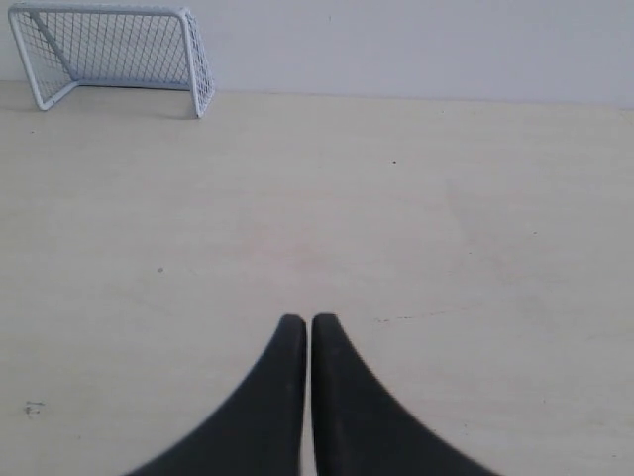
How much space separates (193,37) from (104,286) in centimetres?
32.2

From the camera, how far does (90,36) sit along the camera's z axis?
2.009ft

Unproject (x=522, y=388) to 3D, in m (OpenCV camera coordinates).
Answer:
(0.128, 0.106, 0.305)

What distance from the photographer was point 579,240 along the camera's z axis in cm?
42.3

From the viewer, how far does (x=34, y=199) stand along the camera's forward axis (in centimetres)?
45.5

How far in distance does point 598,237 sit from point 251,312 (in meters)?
0.306

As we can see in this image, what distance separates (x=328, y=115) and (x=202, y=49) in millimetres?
173

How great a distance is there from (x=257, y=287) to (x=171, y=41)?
0.390 metres

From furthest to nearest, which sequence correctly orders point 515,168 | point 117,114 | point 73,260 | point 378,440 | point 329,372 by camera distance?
point 117,114 → point 515,168 → point 73,260 → point 329,372 → point 378,440

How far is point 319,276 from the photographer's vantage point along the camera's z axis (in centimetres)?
38.1

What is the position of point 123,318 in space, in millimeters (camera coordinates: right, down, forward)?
(-134, 71, 344)

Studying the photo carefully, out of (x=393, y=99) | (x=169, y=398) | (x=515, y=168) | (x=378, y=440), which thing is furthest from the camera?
(x=393, y=99)

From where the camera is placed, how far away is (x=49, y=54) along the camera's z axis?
2.030ft

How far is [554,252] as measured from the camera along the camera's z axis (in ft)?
1.341

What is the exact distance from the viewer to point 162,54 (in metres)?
0.627

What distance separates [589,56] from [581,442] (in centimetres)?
49.1

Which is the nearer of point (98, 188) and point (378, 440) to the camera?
point (378, 440)

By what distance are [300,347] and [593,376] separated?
290mm

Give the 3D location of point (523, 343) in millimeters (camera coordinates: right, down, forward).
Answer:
(141, 85, 333)

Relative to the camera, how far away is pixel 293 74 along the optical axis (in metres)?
0.641

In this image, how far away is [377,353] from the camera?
32.4 centimetres

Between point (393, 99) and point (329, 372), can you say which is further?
point (393, 99)

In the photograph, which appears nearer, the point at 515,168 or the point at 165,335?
the point at 165,335
